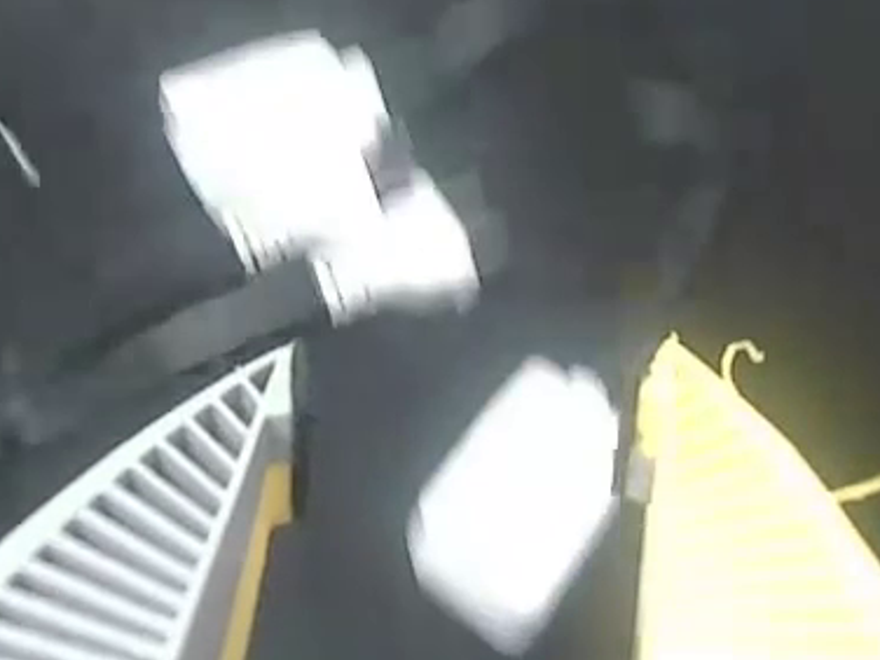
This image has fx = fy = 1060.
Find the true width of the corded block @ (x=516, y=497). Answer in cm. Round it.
4 centimetres
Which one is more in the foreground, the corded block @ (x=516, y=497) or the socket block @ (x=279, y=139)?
the corded block
